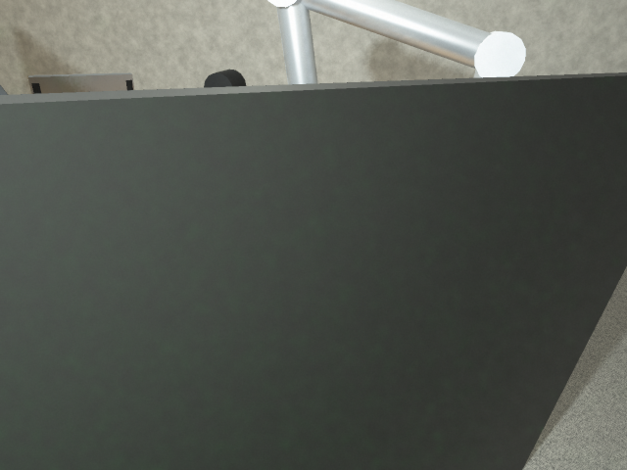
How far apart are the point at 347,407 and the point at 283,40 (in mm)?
753

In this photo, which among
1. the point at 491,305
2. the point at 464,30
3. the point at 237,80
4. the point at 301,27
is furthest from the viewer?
the point at 237,80

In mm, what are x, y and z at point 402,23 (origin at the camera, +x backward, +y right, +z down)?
(-809, 173, -412)

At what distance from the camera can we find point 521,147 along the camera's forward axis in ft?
1.413

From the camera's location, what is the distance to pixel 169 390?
298mm

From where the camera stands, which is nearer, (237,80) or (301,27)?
(301,27)

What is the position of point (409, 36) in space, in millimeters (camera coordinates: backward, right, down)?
(-820, 189, -393)

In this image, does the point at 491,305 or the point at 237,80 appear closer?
the point at 491,305

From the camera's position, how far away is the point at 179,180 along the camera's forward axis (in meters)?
0.234

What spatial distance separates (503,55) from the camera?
0.776 meters

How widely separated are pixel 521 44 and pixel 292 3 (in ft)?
1.462

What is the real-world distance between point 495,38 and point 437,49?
0.346 feet

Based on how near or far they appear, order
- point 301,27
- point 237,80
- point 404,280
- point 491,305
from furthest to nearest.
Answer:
1. point 237,80
2. point 301,27
3. point 491,305
4. point 404,280

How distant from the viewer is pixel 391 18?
0.810 metres

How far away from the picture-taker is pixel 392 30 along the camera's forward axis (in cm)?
82.4

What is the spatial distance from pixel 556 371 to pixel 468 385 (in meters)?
0.441

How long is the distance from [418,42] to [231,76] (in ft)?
1.678

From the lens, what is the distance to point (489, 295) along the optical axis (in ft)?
1.796

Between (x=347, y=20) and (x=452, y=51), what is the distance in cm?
21.9

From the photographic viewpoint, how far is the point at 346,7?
823mm

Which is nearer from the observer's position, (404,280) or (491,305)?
(404,280)

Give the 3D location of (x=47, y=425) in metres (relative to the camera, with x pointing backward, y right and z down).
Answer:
(-0.254, -0.163, 0.117)

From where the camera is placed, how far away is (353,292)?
0.373 m
